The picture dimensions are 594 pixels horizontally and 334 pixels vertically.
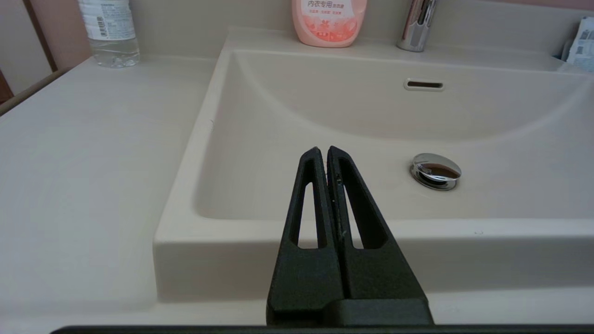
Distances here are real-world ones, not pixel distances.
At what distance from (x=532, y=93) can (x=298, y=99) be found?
1.233ft

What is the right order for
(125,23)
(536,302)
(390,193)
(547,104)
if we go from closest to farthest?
(536,302), (390,193), (125,23), (547,104)

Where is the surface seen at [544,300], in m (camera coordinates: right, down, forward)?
(0.177, 0.092, 0.212)

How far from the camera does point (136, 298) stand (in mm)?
189

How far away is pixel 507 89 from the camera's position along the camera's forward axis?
469mm

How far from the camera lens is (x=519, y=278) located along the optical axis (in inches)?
8.21

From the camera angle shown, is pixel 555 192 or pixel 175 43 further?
pixel 175 43

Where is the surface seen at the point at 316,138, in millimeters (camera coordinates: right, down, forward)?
(29, -48, 446)

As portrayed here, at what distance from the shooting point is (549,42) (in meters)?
0.550

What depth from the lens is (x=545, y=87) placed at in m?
0.472

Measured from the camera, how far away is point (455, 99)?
468 millimetres

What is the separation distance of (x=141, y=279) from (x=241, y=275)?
0.254ft

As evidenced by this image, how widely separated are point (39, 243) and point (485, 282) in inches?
12.48

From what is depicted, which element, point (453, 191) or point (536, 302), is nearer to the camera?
point (536, 302)

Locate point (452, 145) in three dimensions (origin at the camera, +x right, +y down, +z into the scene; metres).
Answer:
(0.251, -0.042, 0.482)

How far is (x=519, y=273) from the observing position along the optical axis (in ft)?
0.674

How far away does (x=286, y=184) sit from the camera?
1.095 ft

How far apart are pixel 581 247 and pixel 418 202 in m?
0.182

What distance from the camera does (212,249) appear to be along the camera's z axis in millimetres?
159

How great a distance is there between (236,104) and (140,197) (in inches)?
5.92

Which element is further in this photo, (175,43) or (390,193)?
(175,43)

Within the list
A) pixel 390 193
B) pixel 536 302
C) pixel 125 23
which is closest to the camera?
pixel 536 302

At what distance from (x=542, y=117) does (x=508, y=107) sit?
61 millimetres
